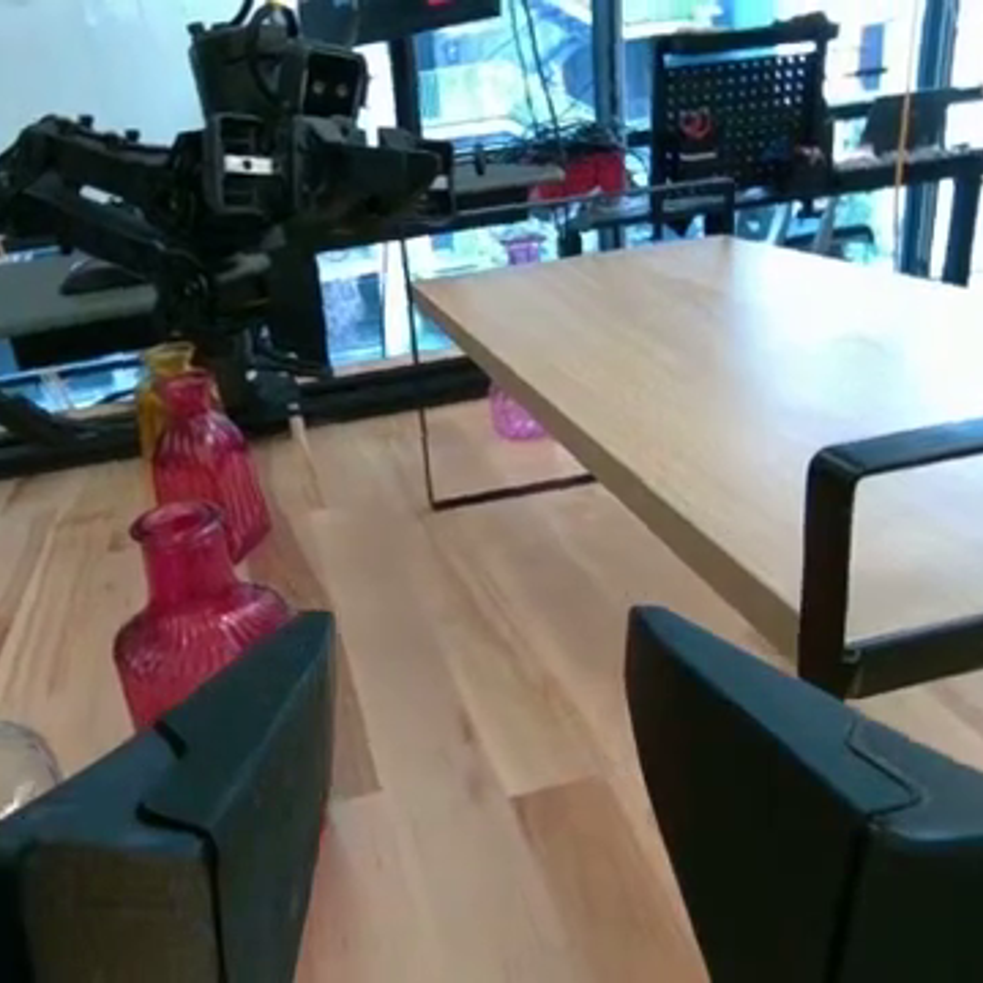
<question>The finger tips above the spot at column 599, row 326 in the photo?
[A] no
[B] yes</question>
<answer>A</answer>
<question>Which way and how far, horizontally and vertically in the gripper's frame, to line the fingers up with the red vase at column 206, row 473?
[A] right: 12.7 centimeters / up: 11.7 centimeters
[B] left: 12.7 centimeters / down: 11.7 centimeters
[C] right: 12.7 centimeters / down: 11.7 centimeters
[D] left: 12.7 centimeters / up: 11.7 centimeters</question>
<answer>B</answer>
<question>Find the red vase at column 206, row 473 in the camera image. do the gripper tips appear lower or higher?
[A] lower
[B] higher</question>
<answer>A</answer>
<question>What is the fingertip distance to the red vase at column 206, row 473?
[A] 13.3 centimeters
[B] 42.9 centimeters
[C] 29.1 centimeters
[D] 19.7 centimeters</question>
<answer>B</answer>
